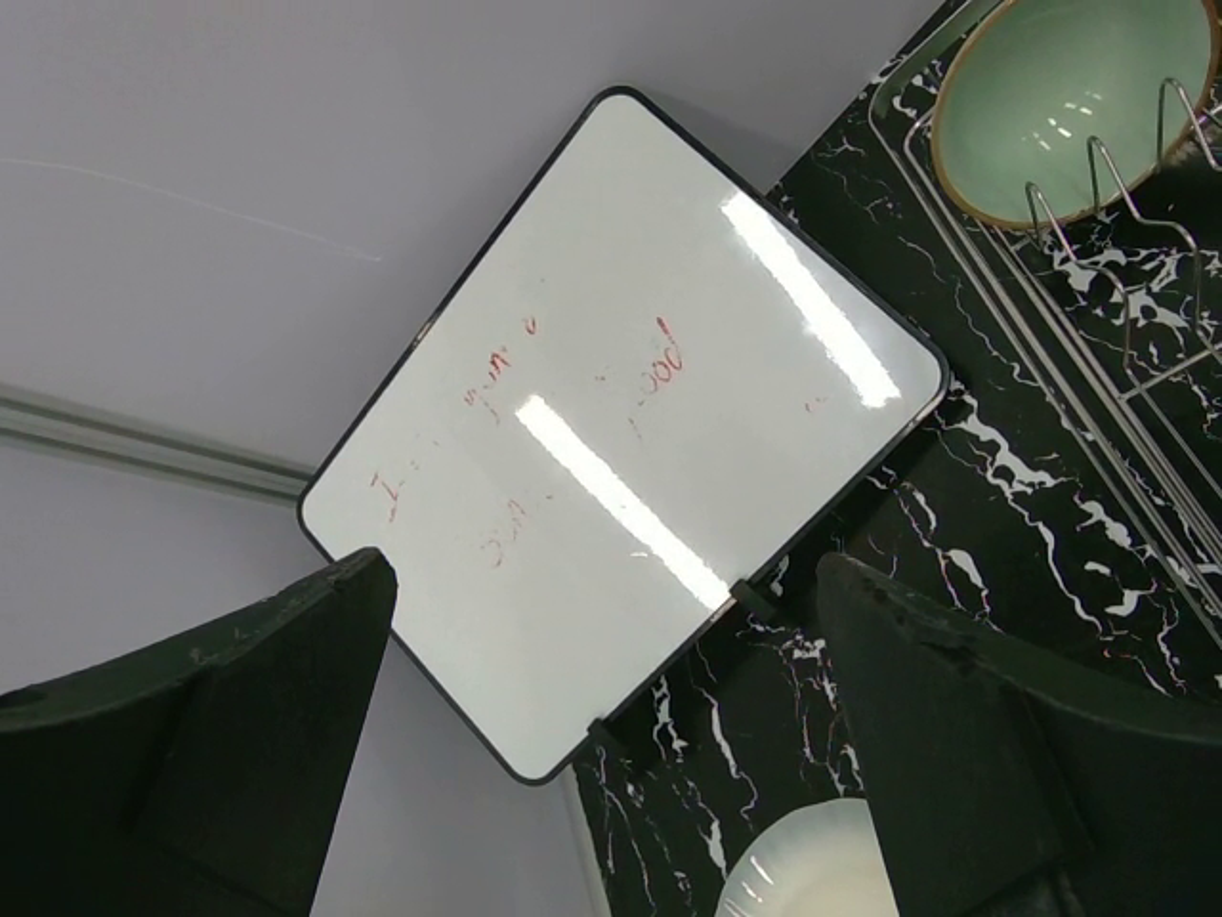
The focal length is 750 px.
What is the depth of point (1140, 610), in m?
0.35
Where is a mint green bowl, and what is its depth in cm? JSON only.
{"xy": [1051, 75], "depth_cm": 35.8}
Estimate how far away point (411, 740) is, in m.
0.59
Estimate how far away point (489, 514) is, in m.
0.54
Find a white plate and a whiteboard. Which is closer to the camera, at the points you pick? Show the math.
White plate: pixel (816, 864), depth ≈ 39.9 cm
Whiteboard: pixel (646, 386), depth ≈ 49.7 cm
Compare the depths: 39.9 < 49.7
Closer: white plate
